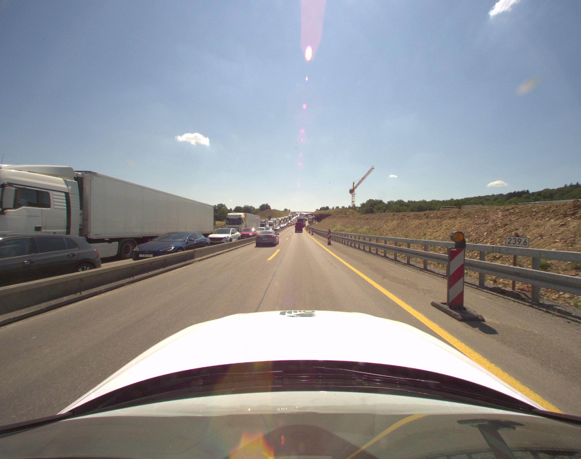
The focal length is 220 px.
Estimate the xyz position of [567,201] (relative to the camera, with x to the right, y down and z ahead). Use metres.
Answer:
(14.82, -1.44, 11.80)

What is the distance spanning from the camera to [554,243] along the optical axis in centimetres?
972

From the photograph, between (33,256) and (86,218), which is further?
(86,218)

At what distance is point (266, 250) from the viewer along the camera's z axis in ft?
52.6

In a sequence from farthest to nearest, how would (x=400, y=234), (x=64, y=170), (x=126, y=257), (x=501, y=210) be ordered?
1. (x=400, y=234)
2. (x=501, y=210)
3. (x=126, y=257)
4. (x=64, y=170)

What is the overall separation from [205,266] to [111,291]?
376 cm

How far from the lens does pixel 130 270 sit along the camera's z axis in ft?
20.5

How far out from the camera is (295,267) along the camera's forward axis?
8741 mm

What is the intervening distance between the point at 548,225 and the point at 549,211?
1.57m

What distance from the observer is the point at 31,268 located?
474 cm

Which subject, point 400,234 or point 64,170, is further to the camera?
point 400,234

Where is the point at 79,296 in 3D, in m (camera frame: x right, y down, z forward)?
(-4.62, 1.45, 4.66)

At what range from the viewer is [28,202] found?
687cm

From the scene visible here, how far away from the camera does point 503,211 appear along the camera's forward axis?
1465 cm

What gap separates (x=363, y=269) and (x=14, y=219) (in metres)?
11.5

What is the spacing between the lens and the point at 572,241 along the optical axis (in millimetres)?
9252

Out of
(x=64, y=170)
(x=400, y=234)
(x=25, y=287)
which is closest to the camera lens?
(x=25, y=287)

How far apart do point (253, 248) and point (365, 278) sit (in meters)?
11.8

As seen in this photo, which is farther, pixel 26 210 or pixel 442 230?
pixel 442 230

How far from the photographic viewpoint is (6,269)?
170 inches

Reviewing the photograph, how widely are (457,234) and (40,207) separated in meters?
22.1

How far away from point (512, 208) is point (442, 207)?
369 inches

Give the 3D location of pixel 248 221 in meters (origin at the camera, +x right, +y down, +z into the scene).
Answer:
(-7.82, -1.13, 36.76)
